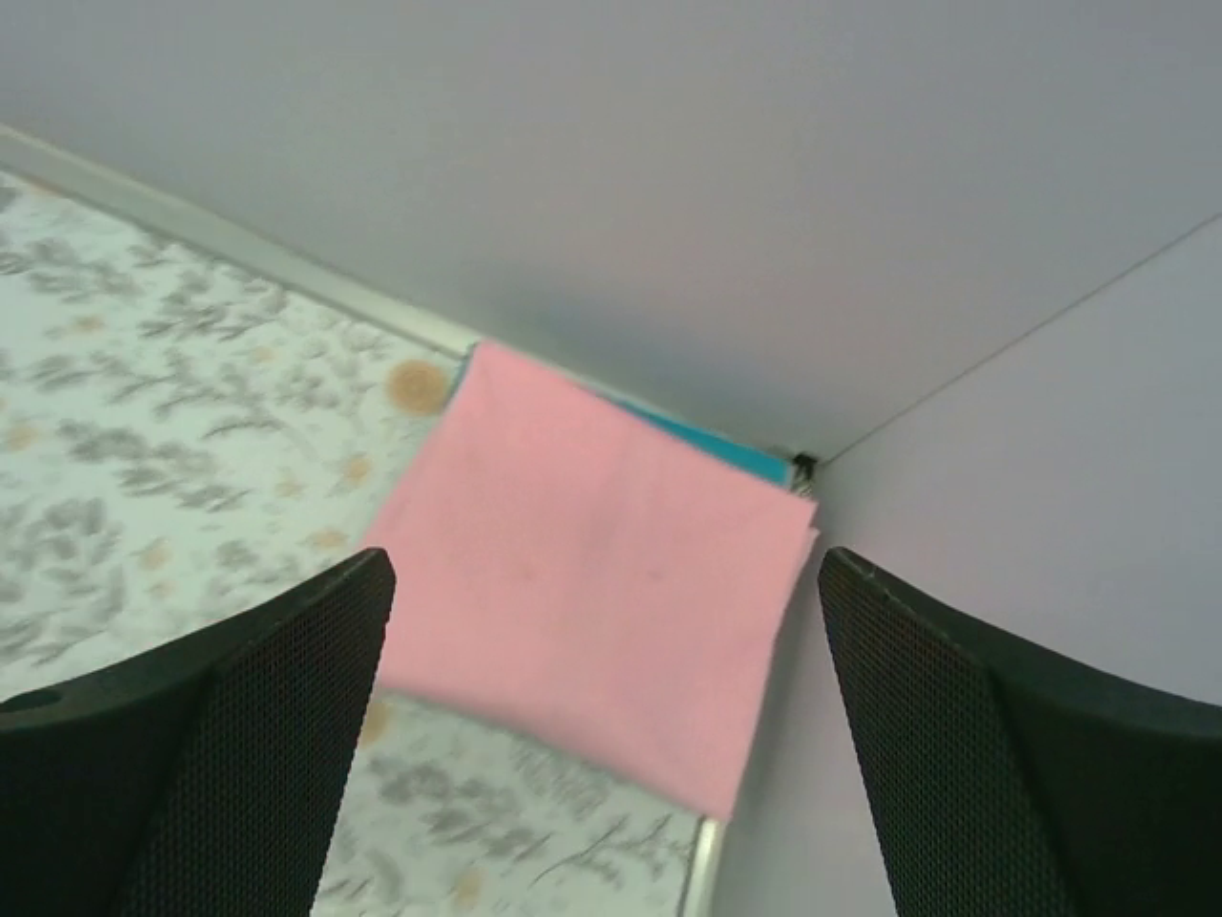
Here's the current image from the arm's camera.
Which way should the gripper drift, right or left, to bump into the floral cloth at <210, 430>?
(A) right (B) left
(B) left

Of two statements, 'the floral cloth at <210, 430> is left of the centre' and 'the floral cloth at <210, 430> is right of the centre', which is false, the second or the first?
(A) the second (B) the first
(A) the second

